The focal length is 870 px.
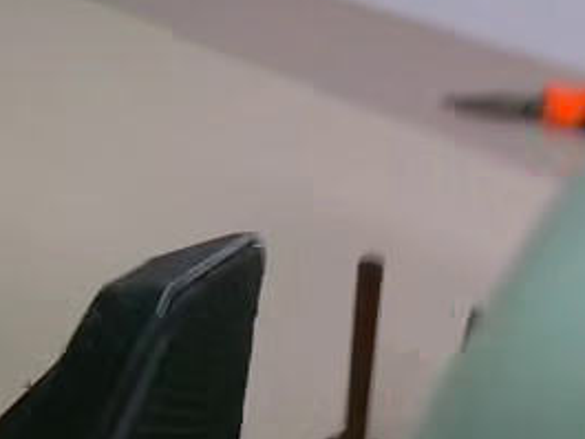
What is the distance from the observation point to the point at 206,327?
0.082 meters

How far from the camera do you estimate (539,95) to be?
61.3cm

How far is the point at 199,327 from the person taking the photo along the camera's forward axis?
0.080m

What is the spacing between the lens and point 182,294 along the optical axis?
0.079 m
